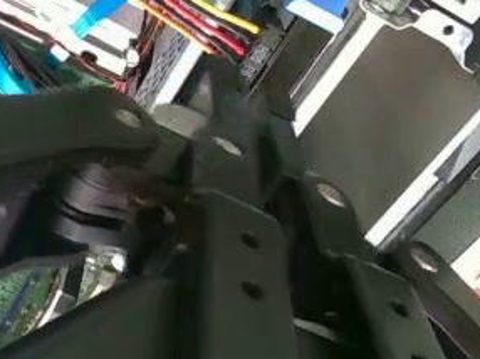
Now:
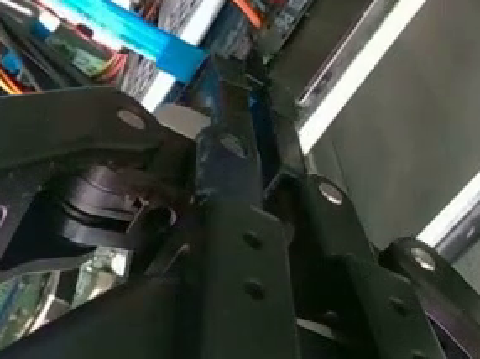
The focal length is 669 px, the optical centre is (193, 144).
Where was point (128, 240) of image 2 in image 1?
[123, 239]
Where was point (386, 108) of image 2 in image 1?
[352, 128]
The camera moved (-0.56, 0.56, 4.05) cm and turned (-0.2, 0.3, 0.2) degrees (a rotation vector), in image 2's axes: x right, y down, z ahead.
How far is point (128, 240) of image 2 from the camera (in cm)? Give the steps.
Same point in image 1: (123, 239)
Lens distortion: small
Corrected for the turn = (123, 239) rotated by (0.2, -0.3, -0.2) degrees = (120, 237)
Parallax in x = 120 - 128 = -8 px, too small to triangulate
Depth ≈ 11.0 cm
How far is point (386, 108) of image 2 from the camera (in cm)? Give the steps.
Same point in image 1: (352, 128)
Lens distortion: small
Corrected for the turn = (352, 128) rotated by (0.2, -0.3, -0.2) degrees = (348, 125)
Parallax in x = 348 - 386 = -38 px
Pixels from centre = 348 - 193 = 155 px
Depth = (focal length * move right - pixels from centre * move ahead) / parallax = (669 * (-0.56) - 155 * 4.05) / (-38) = (-374.64 - 627.75) / (-38) = -1002.39 / (-38) = 26.4 cm
